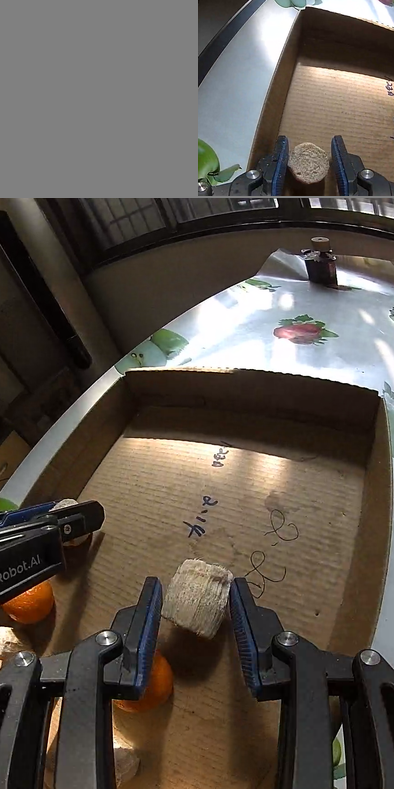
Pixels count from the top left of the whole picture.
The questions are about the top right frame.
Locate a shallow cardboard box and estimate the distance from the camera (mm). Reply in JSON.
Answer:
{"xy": [368, 108], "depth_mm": 149}

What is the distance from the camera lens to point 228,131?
0.431ft

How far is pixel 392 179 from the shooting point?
12.0 cm

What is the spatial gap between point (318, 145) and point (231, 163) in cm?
7.0

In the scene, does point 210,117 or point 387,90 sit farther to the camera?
point 387,90

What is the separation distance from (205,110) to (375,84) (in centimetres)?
15.5

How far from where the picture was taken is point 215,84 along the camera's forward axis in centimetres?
13.2

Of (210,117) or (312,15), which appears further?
(312,15)

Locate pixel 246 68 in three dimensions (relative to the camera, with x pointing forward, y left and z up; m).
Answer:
(0.148, 0.043, 0.026)

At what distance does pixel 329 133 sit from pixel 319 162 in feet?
0.114

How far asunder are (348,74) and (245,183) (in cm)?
13.3

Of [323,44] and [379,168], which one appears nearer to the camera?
[379,168]

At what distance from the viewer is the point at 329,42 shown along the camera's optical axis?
177 millimetres

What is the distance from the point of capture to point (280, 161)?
92 mm

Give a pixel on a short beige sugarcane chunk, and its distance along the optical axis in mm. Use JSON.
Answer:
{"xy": [309, 166], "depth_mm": 107}

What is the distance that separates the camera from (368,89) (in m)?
0.157

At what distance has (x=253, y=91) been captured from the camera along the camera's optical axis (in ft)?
0.484

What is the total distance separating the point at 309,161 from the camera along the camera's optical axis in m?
0.108

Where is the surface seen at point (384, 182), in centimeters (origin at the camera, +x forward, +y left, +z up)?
(6.7, -4.0, -3.9)
